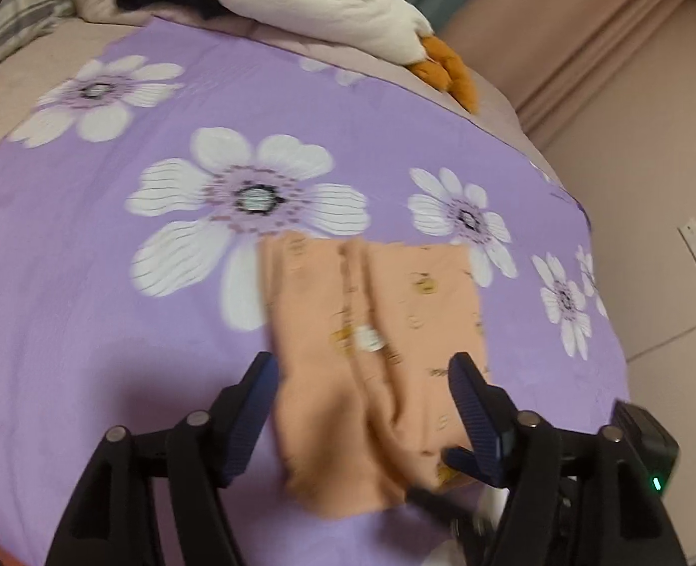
Input: quick check: the small peach garment near (366, 352) or the point at (487, 426) closer to cam?
[A] the point at (487, 426)
[B] the small peach garment near (366, 352)
Output: A
Input: What is the true 3D distance from the point at (487, 426) to the small peach garment near (366, 352)?
[A] 6.1 inches
[B] 3.2 inches
Output: A
Input: Tell me the distance between the point at (295, 497) and the point at (334, 437).
[A] 2.0 inches
[B] 3.1 inches
[C] 4.7 inches
Output: A
